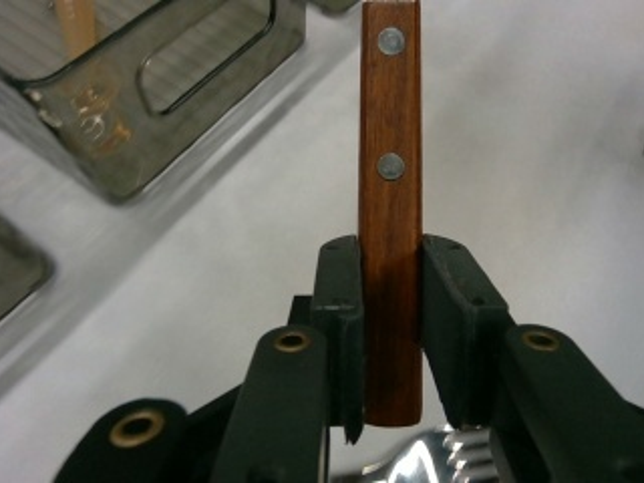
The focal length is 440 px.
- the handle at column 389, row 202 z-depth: 8.9 cm
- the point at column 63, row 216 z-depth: 20.8 cm
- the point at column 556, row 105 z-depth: 25.1 cm
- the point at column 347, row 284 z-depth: 7.8 cm
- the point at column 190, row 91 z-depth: 20.1 cm
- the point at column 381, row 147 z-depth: 8.8 cm
